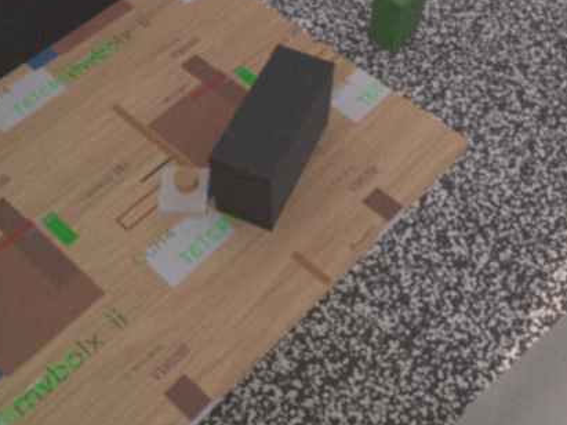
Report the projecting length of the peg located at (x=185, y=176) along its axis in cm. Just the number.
1.9
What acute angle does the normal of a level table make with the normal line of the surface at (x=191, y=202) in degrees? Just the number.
0
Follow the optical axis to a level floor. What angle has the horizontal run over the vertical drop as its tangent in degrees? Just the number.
31
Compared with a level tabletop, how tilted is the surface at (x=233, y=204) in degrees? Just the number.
90
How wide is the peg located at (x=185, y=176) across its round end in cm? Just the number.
3.3
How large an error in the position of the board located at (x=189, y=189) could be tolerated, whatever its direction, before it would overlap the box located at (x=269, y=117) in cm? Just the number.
1.3
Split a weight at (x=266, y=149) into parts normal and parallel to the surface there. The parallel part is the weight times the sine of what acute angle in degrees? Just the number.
0
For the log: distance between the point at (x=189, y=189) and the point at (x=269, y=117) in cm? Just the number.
15.6
